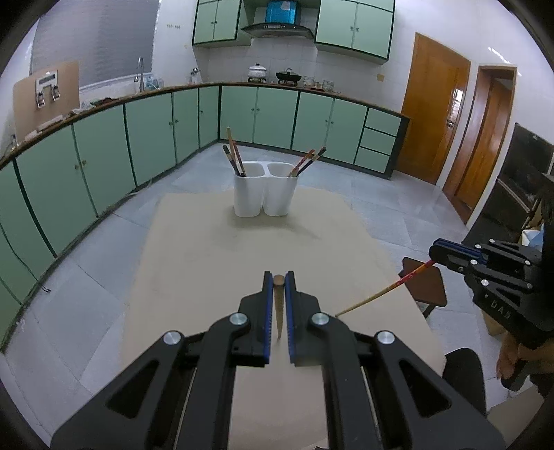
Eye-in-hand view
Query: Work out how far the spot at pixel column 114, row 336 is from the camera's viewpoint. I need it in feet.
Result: About 2.1 feet.
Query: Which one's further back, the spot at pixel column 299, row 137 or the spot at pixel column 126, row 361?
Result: The spot at pixel column 299, row 137.
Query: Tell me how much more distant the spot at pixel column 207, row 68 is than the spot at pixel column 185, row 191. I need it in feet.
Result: About 2.5 feet.
